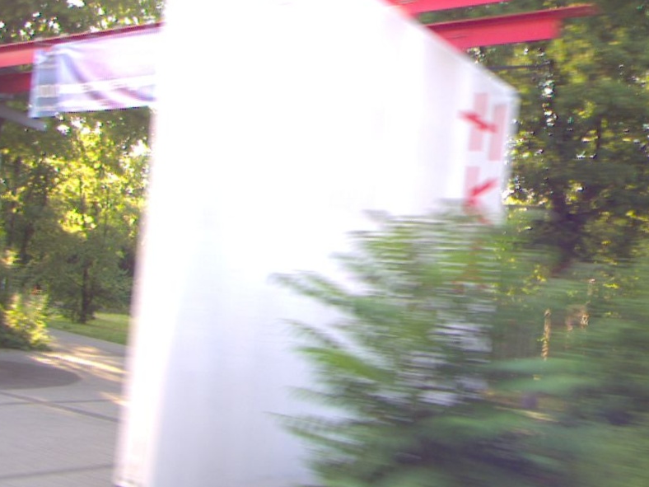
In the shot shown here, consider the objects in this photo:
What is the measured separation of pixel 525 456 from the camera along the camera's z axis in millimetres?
3476

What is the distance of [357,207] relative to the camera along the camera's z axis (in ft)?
21.8

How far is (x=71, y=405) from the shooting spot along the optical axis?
10.8m

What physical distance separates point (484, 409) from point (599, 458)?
2.48 feet

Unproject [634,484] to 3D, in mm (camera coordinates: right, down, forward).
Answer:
(1666, 1239, 4084)

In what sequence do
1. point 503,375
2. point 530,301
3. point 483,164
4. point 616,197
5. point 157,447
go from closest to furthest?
point 503,375 < point 530,301 < point 157,447 < point 483,164 < point 616,197

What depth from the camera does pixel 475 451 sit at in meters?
3.53

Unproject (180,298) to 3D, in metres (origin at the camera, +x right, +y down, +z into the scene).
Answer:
(-0.88, 0.35, 5.41)

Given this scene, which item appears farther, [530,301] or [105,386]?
[105,386]

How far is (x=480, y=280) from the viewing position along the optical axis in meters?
3.46

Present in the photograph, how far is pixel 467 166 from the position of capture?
308 inches

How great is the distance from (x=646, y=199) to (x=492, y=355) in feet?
47.6

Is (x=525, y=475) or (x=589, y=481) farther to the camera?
(x=525, y=475)

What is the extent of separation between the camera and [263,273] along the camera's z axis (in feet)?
19.5

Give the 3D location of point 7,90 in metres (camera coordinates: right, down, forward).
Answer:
(-4.42, -2.03, 13.08)

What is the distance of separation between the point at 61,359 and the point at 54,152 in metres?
3.91

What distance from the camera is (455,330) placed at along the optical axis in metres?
3.80

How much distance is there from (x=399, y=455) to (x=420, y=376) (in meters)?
0.45

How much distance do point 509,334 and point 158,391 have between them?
2620 mm

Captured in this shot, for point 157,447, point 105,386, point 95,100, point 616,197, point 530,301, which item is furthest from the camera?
point 616,197

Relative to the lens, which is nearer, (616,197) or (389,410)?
(389,410)

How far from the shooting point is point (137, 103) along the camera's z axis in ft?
31.2

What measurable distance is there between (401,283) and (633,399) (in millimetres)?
2311
